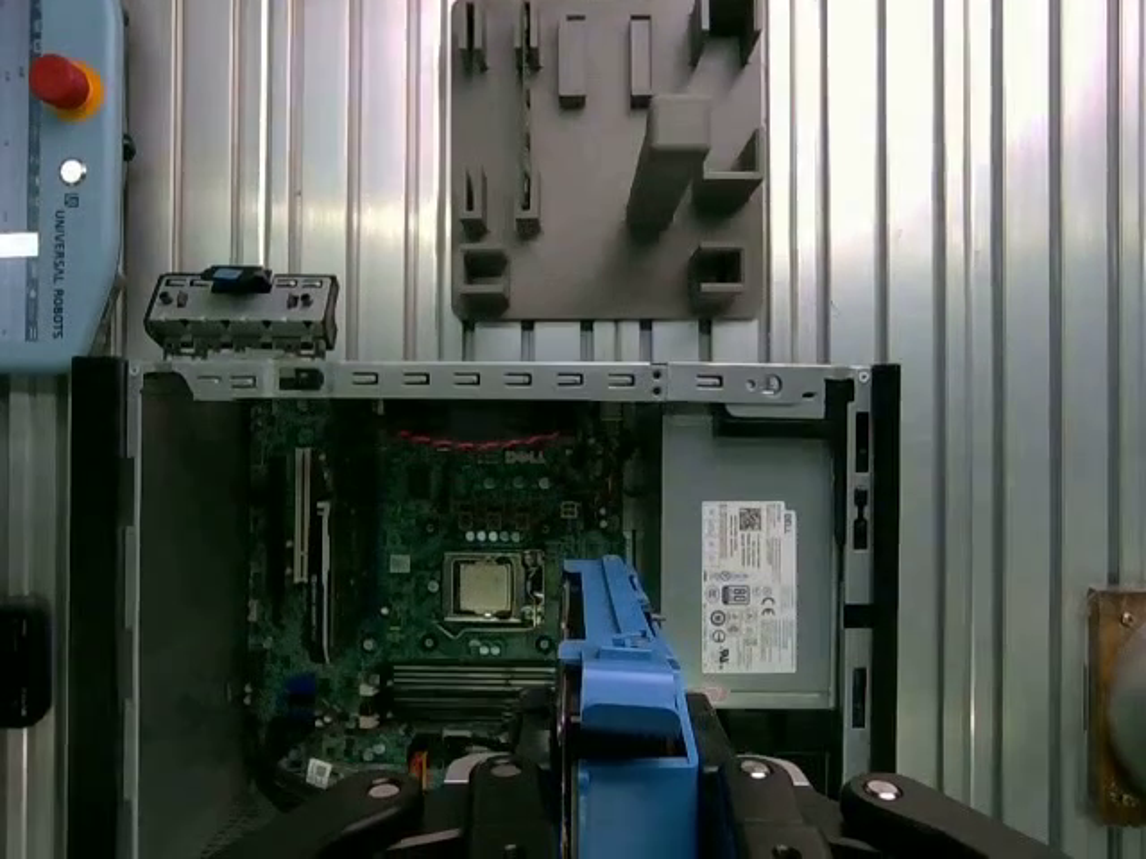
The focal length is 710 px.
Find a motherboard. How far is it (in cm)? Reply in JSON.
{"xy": [416, 528], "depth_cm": 45.9}
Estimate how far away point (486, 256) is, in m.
0.439
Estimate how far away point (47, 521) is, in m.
0.477
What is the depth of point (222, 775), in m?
0.430
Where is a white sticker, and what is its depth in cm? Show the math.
Position in the image: (745, 535)
Edges: (749, 501), (749, 673)
Apparent span = 673 - 501 = 172 px
Real span: about 7.7 cm
Distance from the camera = focal length * real span / apparent span = 710 * 7.7 / 172 = 31.8 cm
